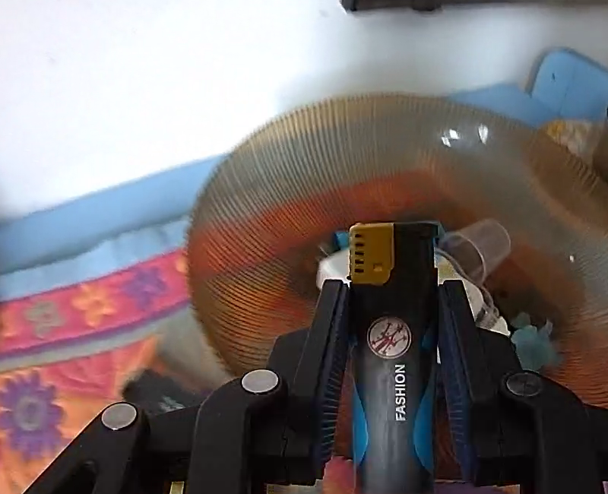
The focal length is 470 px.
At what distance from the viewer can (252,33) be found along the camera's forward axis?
330 mm

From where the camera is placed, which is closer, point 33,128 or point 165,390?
point 165,390

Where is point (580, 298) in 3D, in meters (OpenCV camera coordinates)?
(0.171, 0.038, 0.257)

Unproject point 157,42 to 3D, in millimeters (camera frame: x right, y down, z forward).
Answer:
(-110, -140, 302)

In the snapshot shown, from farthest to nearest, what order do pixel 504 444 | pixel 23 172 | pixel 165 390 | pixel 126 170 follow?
pixel 126 170 → pixel 23 172 → pixel 165 390 → pixel 504 444

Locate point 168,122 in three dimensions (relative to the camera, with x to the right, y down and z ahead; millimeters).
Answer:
(-110, -94, 353)

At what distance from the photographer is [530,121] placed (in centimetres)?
45.5

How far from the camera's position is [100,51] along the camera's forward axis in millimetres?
285

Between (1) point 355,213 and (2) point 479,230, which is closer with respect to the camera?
(2) point 479,230

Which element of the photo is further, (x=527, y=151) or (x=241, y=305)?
(x=527, y=151)

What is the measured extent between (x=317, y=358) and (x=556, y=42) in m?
0.590

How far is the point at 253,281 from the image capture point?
0.913 ft

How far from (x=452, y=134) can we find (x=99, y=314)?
27.9 cm

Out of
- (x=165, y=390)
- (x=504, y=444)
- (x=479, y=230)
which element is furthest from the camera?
(x=479, y=230)

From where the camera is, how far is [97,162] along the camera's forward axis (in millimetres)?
346

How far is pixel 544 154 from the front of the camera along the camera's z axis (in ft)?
0.974

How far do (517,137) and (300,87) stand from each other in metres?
0.189

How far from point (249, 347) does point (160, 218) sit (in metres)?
0.155

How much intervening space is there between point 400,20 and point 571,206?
0.226m

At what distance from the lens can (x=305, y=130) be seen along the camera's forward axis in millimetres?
309

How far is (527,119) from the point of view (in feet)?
1.503

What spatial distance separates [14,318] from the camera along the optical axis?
0.874 feet

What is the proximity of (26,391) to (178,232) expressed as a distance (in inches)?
6.00
